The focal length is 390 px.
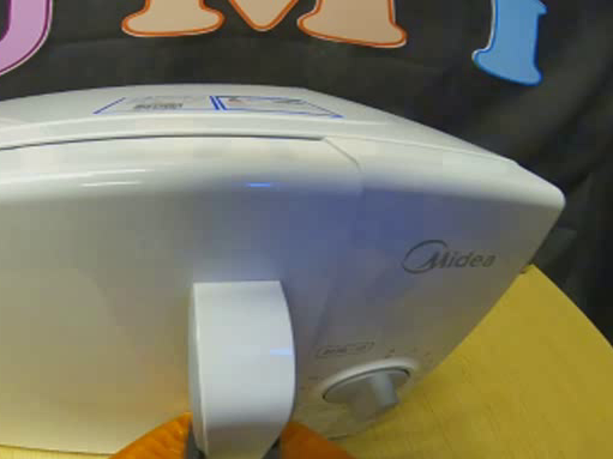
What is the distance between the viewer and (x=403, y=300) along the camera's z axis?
4.81 inches

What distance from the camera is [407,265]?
111 mm

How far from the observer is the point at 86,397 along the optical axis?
0.120m

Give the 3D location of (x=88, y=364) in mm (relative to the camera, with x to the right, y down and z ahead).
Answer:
(-73, 51, 107)

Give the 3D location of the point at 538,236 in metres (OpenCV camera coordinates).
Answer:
(0.084, -0.001, 0.121)

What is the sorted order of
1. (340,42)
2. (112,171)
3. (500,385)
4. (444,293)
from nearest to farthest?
(112,171)
(444,293)
(500,385)
(340,42)

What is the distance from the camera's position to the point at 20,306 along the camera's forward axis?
0.084 m

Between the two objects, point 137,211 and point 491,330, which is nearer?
point 137,211

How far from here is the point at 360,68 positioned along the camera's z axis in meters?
0.474

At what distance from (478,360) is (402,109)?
1.227ft

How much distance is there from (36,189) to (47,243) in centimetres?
1.6

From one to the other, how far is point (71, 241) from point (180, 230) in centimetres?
2.7

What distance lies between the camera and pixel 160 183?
2.99 inches

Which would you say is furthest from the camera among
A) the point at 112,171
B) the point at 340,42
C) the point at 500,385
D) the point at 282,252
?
the point at 340,42

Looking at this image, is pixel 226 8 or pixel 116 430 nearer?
pixel 116 430

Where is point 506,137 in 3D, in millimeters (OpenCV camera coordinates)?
(300, -162, 501)

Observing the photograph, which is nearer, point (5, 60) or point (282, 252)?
point (282, 252)

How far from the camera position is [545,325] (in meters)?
0.422

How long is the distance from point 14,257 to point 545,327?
1.754 feet

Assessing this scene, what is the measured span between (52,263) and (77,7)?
451 mm

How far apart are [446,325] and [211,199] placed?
0.110 meters

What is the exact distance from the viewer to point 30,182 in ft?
0.220

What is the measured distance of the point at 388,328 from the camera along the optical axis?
131mm
